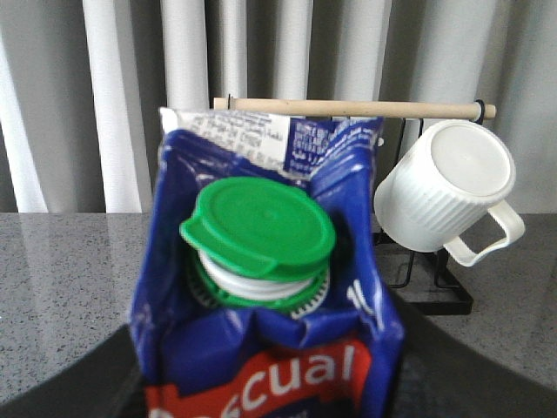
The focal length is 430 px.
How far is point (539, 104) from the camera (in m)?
0.551
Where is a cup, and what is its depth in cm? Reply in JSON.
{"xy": [455, 176], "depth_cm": 31.7}
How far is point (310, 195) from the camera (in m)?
0.107
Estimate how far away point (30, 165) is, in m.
0.507
